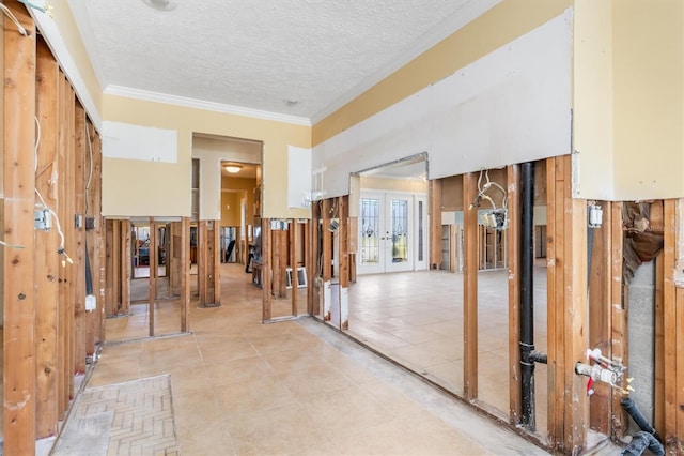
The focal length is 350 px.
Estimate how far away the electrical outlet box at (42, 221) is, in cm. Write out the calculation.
Endpoints: (43, 208), (43, 230)
True size ≈ 11.8 cm
Size in the image = 230 - 208 = 22 px
Distance = focal length * true size / size in the image = 350 * 11.8 / 22 = 187.7 cm
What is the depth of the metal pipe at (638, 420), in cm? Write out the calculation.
Endpoints: (624, 396), (658, 440)
True size ≈ 31.4 cm
Size in the image = sqrt((658 - 624)^2 + (440 - 396)^2) = 56 px
Distance = focal length * true size / size in the image = 350 * 31.4 / 56 = 196.2 cm
